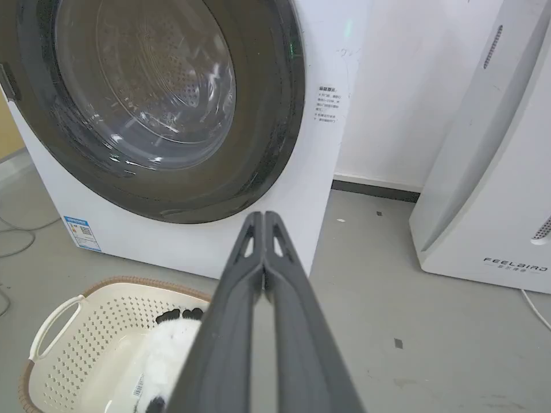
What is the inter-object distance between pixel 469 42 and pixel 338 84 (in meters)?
0.62

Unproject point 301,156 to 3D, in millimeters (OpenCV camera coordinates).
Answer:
(40, -77, 433)

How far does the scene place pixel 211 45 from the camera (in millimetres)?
385

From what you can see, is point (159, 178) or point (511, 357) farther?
point (511, 357)

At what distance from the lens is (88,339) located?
19.52 inches

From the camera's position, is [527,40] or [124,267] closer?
[527,40]

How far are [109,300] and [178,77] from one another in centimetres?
42.9

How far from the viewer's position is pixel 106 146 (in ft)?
1.62

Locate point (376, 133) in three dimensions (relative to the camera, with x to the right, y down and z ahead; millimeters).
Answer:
(321, -234, 910)

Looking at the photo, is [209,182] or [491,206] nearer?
[209,182]

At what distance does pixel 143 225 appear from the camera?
1.985ft

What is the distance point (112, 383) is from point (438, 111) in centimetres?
104.7

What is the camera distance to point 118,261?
0.72 metres

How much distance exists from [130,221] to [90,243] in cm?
18.5

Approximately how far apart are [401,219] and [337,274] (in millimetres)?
350

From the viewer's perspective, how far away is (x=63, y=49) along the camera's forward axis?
1.369ft

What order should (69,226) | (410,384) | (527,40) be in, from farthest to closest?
(69,226) → (410,384) → (527,40)

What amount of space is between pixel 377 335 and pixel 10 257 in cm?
96.5

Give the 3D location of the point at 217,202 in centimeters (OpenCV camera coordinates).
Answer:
(-9.6, -0.8, 46.6)

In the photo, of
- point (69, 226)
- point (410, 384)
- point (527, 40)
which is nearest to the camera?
point (527, 40)

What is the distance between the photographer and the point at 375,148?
94.3 cm

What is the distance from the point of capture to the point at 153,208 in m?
0.51

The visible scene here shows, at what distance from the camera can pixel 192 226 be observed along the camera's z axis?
576mm
